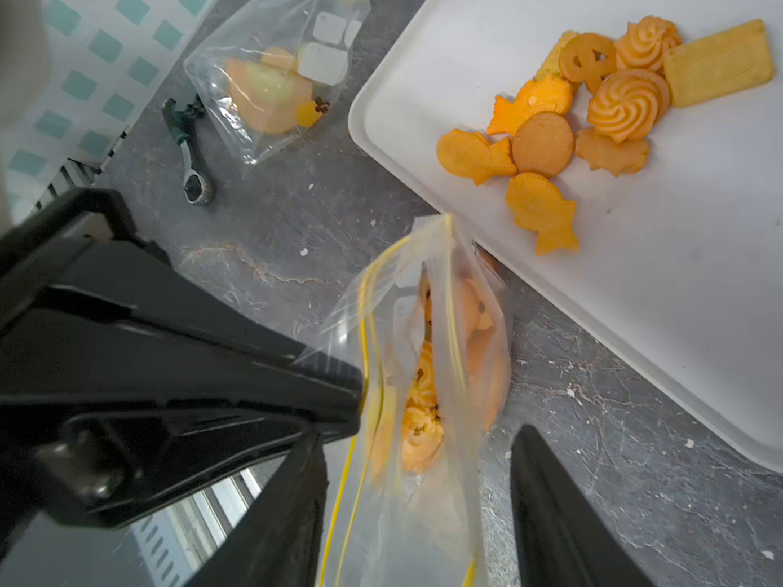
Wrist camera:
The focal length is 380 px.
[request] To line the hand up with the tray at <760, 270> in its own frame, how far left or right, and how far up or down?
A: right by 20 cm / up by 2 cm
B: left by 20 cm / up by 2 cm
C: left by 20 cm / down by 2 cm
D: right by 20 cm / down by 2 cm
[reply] D
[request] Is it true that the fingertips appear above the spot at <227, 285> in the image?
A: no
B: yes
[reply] A
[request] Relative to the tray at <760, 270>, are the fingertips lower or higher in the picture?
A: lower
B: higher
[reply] A
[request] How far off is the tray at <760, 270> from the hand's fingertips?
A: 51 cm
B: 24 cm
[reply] B
